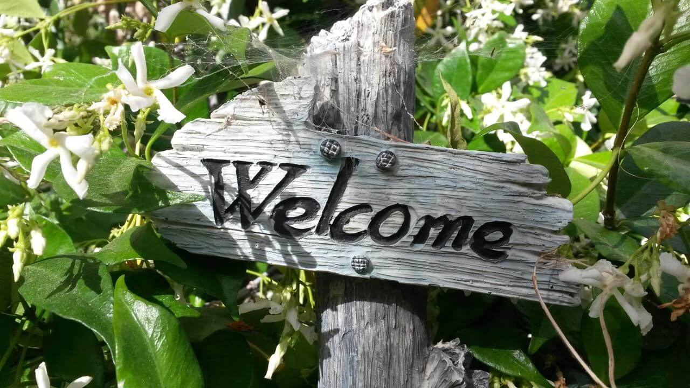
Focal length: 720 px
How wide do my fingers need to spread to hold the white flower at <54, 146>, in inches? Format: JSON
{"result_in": 1.2}

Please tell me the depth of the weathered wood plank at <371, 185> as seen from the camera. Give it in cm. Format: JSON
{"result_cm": 23.4}

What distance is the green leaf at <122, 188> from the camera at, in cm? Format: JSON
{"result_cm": 23.1}

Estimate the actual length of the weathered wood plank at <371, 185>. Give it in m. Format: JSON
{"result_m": 0.135}

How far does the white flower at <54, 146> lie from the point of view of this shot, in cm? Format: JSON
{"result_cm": 21.8}

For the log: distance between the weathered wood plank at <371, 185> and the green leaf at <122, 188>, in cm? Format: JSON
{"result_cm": 8.0}

